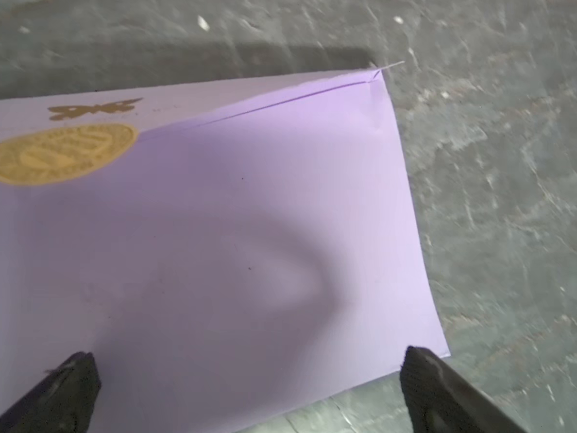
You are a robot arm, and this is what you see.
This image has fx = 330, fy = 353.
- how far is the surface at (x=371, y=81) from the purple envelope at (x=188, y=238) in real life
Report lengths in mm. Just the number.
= 93
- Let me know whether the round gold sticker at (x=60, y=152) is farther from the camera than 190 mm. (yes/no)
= No.
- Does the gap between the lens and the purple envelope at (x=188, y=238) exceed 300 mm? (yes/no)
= No.
